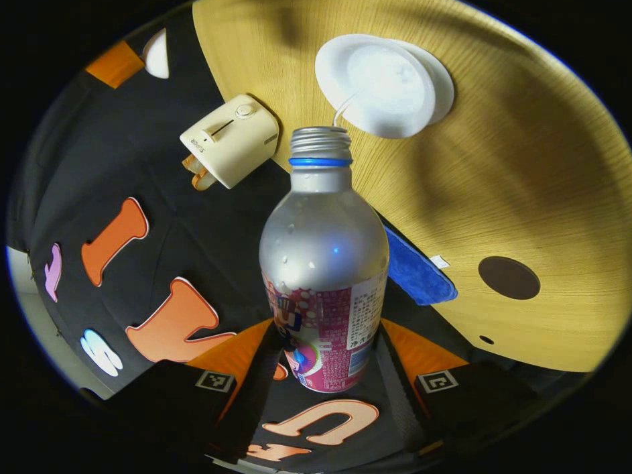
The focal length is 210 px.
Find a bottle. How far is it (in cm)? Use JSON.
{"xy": [322, 247], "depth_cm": 8.5}
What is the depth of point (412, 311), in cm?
56.3
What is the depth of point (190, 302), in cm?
48.3
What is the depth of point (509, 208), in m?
0.175
